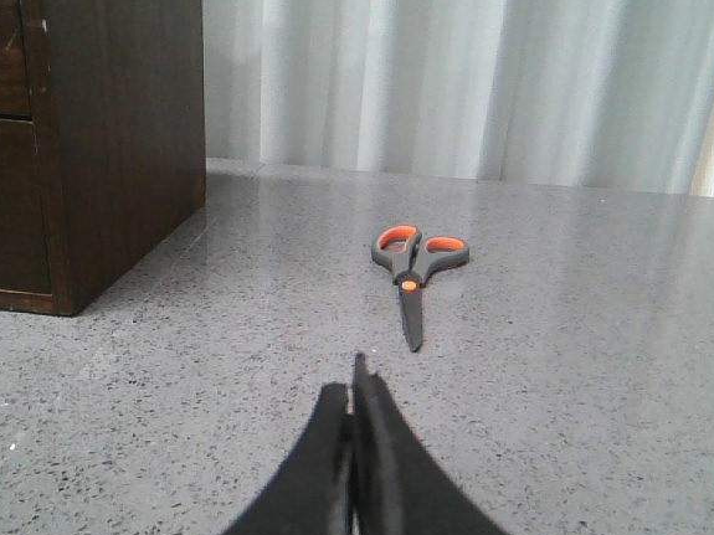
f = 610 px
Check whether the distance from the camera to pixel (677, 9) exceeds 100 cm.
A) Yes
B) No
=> B
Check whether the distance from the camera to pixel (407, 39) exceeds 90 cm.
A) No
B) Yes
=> A
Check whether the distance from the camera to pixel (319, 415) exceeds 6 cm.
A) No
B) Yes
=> B
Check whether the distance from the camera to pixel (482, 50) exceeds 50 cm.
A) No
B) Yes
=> B
